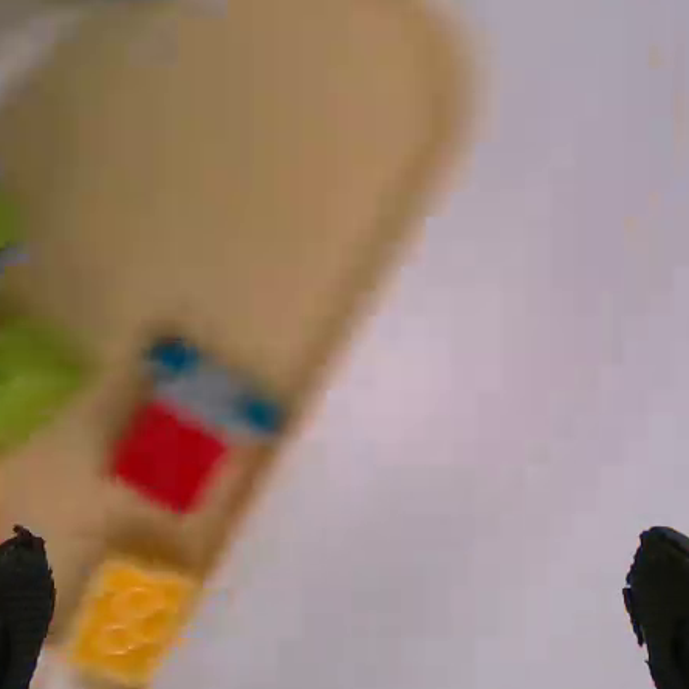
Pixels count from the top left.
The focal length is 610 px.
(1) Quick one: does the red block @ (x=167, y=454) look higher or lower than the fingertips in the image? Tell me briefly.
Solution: In the image, the red block @ (x=167, y=454) appears higher than the fingertips.
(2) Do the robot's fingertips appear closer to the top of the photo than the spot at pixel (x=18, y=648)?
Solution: Yes.
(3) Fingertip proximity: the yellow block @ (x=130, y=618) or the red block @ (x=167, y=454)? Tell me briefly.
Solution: the red block
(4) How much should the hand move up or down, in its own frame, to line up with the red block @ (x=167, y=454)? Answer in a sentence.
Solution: Move the gripper 53 mm down.
